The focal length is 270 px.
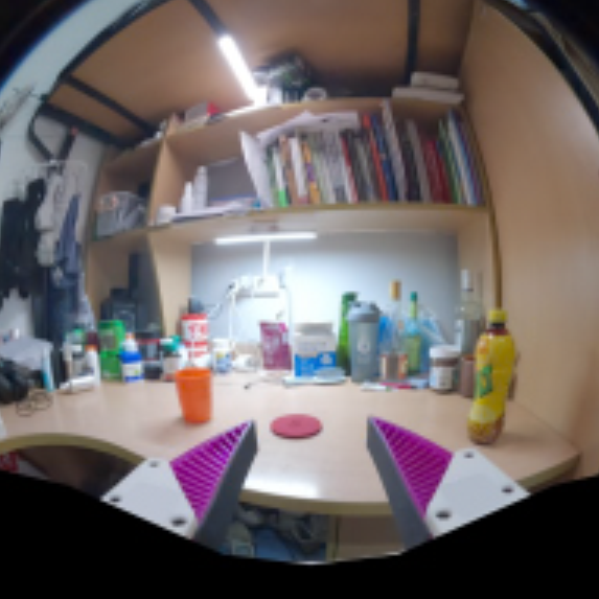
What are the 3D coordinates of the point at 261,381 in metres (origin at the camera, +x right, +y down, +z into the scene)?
(-0.108, 0.230, 0.749)

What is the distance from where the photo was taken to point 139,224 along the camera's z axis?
861 mm

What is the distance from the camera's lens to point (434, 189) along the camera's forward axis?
0.65 metres

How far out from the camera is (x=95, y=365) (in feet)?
1.92

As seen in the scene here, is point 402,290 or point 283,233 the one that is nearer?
point 283,233

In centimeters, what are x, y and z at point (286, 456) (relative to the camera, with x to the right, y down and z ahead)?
(-2.0, 22.5, 35.0)

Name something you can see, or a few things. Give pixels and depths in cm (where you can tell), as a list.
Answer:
- flat red coaster-like disc (296,428): 43.6 cm
- yellow bottle (493,377): 30.6 cm
- wooden shelf (321,214): 69.1 cm
- light wooden desk (337,453): 35.3 cm
- ceiling light (236,67)
- lit strip lamp (265,239)

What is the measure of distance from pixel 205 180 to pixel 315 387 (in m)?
0.78

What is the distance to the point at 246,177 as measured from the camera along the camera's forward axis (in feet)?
3.51

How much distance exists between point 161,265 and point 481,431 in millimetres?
965

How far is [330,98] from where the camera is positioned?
0.69 metres

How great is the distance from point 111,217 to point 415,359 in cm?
114.2

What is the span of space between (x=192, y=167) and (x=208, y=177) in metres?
0.16

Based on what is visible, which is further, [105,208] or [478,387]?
[105,208]

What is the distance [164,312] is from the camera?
2.845 ft

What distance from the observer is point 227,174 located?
108.8cm

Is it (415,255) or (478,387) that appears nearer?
(478,387)

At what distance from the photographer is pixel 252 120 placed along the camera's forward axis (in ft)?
2.37
